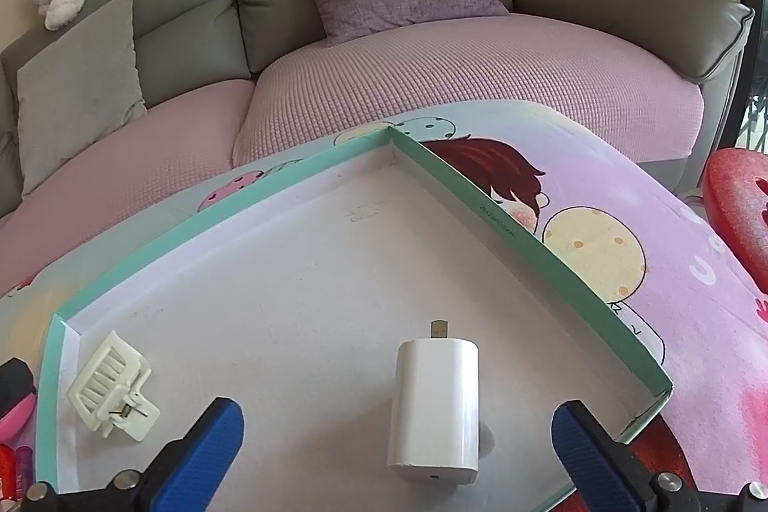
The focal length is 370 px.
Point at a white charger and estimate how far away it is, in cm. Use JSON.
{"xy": [433, 442], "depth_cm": 9.9}
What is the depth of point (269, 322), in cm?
18.7
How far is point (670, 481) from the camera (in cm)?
5.9
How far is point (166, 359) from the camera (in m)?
0.183
